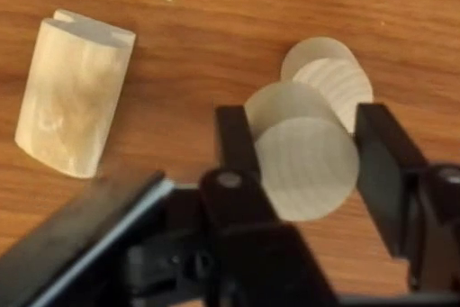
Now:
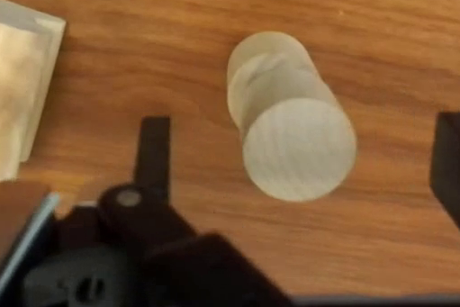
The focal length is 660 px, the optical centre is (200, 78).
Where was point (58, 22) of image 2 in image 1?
[130, 35]
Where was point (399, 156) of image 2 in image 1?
[434, 150]
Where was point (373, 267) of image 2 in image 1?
hidden
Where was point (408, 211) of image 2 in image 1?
hidden
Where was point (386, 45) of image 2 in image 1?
[423, 51]
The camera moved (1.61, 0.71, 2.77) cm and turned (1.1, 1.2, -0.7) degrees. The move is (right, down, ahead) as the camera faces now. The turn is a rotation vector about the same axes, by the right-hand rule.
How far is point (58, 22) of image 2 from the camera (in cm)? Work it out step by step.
In image 1: (130, 35)
Lens distortion: small
Without the rotation = (130, 35) rotated by (-1.1, -1.2, 0.7) degrees = (117, 47)
Parallax in x = 117 − 58 = 59 px
Pixels from centre = 117 − 200 = -83 px
Depth = (focal length × move right − pixels from centre × move ahead) ÷ parallax = (660 × 1.61 − (-83) × 2.77) ÷ 59 = (1062.6 − (-229.91)) ÷ 59 = 1292.51 ÷ 59 = 21.9 cm
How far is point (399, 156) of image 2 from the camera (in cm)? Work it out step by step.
In image 1: (434, 150)
Lens distortion: small
Without the rotation = (434, 150) rotated by (-1.1, -1.2, 0.7) degrees = (418, 165)
Parallax in x = 418 − 399 = 19 px
Pixels from centre = 418 − 200 = 218 px
Depth = (focal length × move right − pixels from centre × move ahead) ÷ parallax = (660 × 1.61 − 218 × 2.77) ÷ 19 = (1062.6 − 603.86) ÷ 19 = 458.74 ÷ 19 = 24.1 cm
